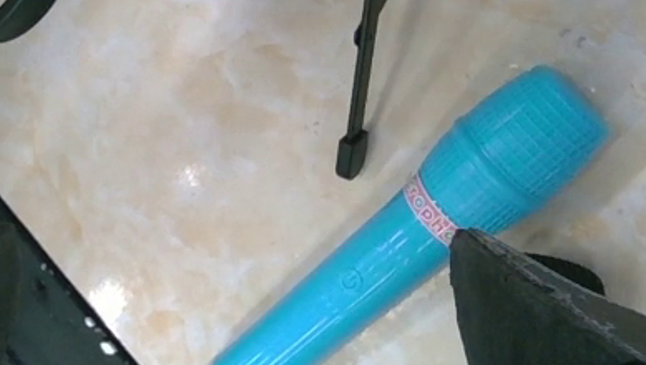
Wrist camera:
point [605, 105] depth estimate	11.3 in
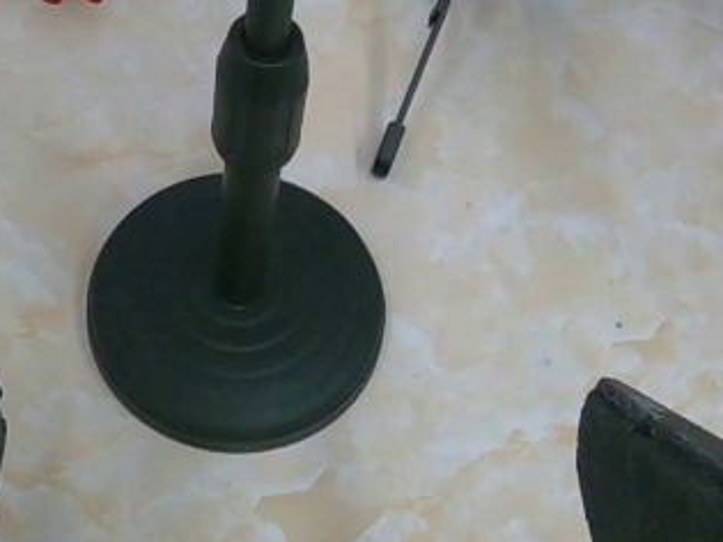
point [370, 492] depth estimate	13.7 in
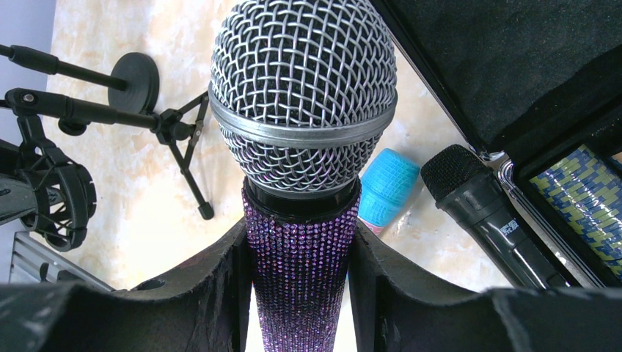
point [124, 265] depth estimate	19.6 in
